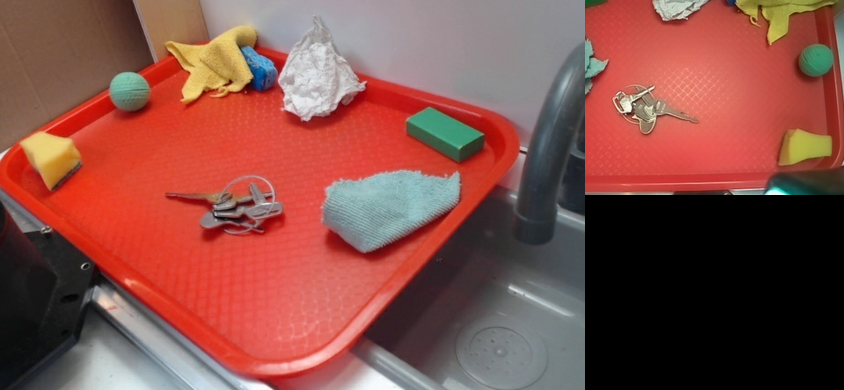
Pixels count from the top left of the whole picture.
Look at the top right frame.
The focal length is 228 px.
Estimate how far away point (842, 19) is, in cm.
31.6
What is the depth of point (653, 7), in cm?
31.0
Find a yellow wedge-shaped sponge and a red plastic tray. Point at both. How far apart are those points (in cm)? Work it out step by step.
Yellow wedge-shaped sponge: at (804, 147), depth ≈ 28.3 cm
Red plastic tray: at (681, 164), depth ≈ 29.8 cm
Difference across the image ≈ 15.8 cm
Depth difference = 29.8 − 28.3 = 1.5 cm
Distance = √(difference across the image² + depth difference²) = √(15.8² + 1.5²) = 15.9 cm
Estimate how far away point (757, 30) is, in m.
0.307
